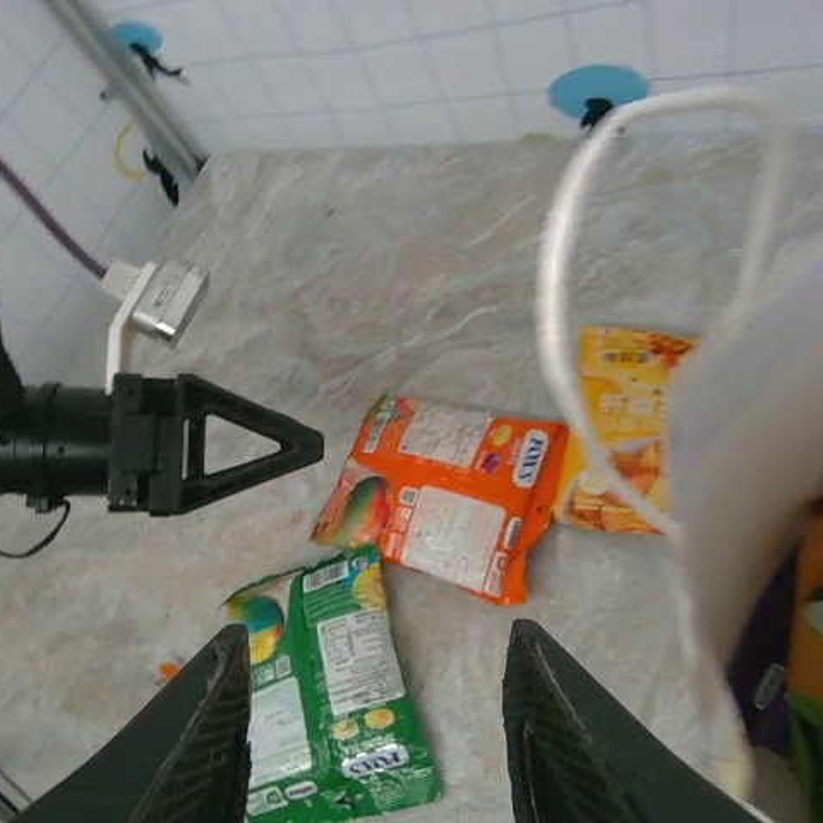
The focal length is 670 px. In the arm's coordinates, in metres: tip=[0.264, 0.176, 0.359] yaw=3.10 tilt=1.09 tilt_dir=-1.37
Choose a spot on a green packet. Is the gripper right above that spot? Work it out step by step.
Green packet: pixel (342, 753)
Going straight down, the gripper lands at: (643, 799)
Gap right in the picture ≈ -0.171 m
Gap up in the picture ≈ 0.028 m
Picture right, in the arm's axes = (cos(yaw), sin(yaw)) = (cos(3.10), sin(3.10)) = (-0.999, 0.042)
Picture up, in the arm's axes = (-sin(yaw), cos(yaw)) = (-0.042, -0.999)
Move = gap right × picture right + gap up × picture up = -0.171 × (-0.999, 0.042) + 0.028 × (-0.042, -0.999) = (0.170, -0.035) m
Goal = tip + move = (0.264, 0.176) + (0.170, -0.035) = (0.434, 0.141) m
Length of the move = √(0.170² + (-0.035)²) = 0.174 m
Lined up (within 0.02 m)? 0.174 ≥ 0.02, so no
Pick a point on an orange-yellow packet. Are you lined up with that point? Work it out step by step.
Orange-yellow packet: pixel (448, 487)
Going straight down, the gripper lands at: (643, 799)
Gap right in the picture ≈ -0.088 m
Gap up in the picture ≈ 0.192 m
Picture right, in the arm's axes = (cos(yaw), sin(yaw)) = (cos(3.10), sin(3.10)) = (-0.999, 0.042)
Picture up, in the arm's axes = (-sin(yaw), cos(yaw)) = (-0.042, -0.999)
Move = gap right × picture right + gap up × picture up = -0.088 × (-0.999, 0.042) + 0.192 × (-0.042, -0.999) = (0.080, -0.196) m
Goal = tip + move = (0.264, 0.176) + (0.080, -0.196) = (0.344, -0.020) m
Length of the move = √(0.080² + (-0.196)²) = 0.212 m
Lined up (within 0.02 m)? 0.212 ≥ 0.02, so no
